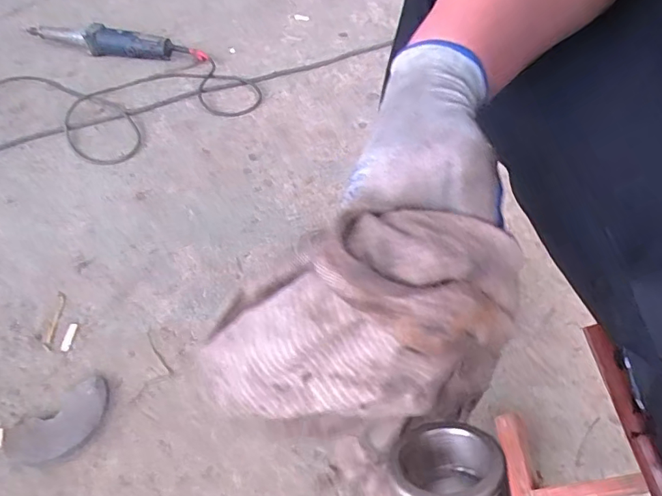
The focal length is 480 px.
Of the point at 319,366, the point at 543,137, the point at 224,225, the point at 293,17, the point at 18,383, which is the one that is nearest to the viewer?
the point at 319,366

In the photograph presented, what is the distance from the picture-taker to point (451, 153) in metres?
0.25

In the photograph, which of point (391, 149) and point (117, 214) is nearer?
point (391, 149)

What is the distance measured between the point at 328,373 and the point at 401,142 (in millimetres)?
128

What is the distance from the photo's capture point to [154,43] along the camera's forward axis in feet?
3.84

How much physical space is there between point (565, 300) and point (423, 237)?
2.192ft

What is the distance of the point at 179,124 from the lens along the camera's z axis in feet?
3.39

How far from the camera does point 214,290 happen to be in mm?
777

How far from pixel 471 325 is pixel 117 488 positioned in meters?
0.58

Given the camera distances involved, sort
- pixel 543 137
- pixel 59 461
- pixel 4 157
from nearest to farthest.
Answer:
pixel 543 137
pixel 59 461
pixel 4 157

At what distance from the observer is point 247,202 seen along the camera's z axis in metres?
0.89

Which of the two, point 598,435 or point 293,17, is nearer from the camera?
point 598,435

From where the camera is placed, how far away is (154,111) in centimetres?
106.2

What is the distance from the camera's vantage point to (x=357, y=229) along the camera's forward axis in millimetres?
220

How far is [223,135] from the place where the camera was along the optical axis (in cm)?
101.7

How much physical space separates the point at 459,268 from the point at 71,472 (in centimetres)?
63.0

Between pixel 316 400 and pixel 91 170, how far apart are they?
0.87 m

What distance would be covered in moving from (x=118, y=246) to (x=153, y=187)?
141 millimetres

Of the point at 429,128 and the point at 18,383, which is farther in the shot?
the point at 18,383

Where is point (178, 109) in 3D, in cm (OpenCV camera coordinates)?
(-34.2, -31.2, 106.9)

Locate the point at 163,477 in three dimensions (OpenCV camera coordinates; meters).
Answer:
(-0.216, 0.297, 0.616)

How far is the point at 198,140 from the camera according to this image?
100.2cm

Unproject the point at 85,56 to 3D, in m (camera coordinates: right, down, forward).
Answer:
(-0.617, -0.481, 1.200)
